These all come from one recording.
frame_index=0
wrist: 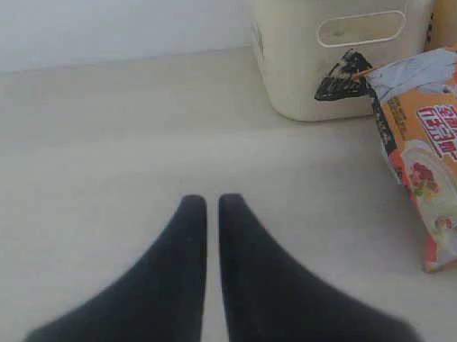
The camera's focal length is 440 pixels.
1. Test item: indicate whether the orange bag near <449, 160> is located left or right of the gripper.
Right, I think.
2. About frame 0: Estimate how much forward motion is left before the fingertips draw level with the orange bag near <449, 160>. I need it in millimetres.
Around 159 mm forward.
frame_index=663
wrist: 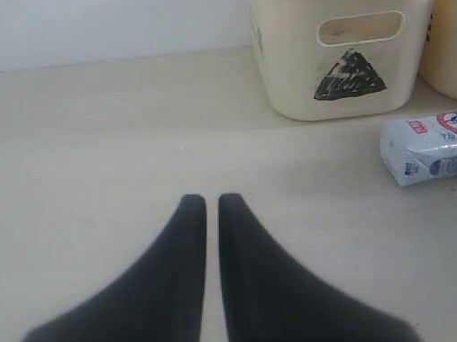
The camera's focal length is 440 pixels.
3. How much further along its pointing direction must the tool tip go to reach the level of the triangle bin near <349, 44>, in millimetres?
319 mm more.
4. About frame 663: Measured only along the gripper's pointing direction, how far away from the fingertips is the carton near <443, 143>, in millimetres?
Something like 224 mm.
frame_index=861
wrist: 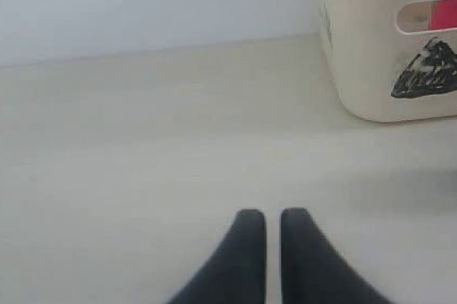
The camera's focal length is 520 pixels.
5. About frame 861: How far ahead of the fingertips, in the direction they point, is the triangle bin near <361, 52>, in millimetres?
Estimated 336 mm.
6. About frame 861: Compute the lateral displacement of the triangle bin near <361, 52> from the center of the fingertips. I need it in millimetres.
72 mm to the right, more or less.
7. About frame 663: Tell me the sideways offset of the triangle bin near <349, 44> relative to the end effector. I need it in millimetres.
About 128 mm to the right, I think.
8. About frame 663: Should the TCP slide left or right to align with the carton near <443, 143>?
Going by the photo, right.
